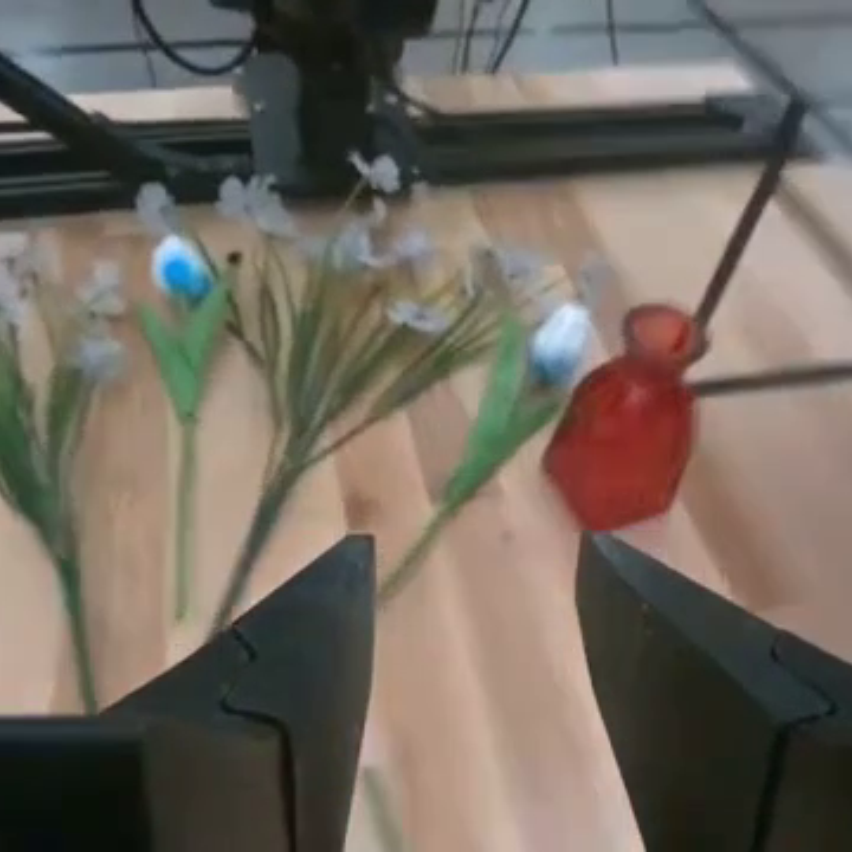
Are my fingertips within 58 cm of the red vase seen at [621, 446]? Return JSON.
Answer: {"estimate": true}
